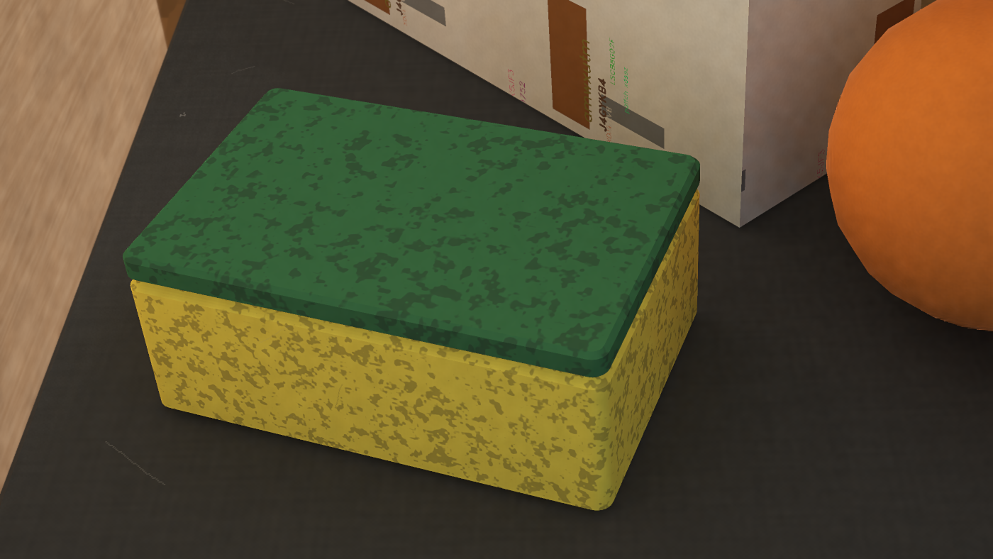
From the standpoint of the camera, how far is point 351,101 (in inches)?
13.20

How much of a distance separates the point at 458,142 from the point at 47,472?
104mm

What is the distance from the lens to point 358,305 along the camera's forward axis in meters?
0.283

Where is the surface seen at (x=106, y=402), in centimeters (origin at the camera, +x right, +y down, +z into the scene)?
(-8.1, 2.5, 32.7)

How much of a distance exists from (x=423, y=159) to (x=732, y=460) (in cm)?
8.5

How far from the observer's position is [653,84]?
35.8 centimetres

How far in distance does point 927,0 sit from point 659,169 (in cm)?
14.2

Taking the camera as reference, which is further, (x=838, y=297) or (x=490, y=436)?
(x=838, y=297)

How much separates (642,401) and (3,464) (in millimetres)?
923

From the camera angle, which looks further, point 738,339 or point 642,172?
point 738,339

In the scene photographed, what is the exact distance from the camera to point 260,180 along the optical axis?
1.032ft

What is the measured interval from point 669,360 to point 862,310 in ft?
0.153

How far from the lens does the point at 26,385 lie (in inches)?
46.63

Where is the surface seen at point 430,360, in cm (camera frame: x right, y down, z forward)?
(-1.2, 1.4, 28.3)

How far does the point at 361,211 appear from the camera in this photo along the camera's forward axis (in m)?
0.304

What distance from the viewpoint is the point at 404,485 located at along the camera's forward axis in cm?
30.3

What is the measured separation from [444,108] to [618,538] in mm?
152

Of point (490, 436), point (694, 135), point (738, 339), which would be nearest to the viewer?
point (490, 436)

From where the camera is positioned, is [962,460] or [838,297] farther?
[838,297]

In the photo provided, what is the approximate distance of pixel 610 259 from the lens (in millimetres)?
288

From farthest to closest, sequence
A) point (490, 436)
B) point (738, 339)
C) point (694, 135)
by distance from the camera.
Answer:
point (694, 135) > point (738, 339) > point (490, 436)

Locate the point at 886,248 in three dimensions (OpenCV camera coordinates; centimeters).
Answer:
(7.5, -0.6, 30.5)

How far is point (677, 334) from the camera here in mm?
320
